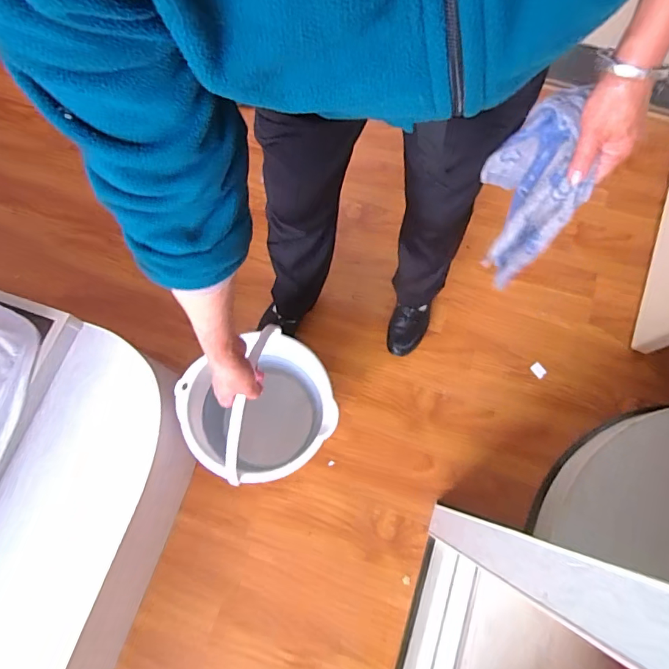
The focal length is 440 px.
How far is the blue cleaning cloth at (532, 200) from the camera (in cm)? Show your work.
Endpoints: (589, 86), (498, 287)
Physical size ≈ 28.1 cm
Size in the image = √((589 - 498)² + (287 - 86)²) = 221 px
Depth = focal length × physical size / size in the image = 440 × 28.1 / 221 = 55.9 cm
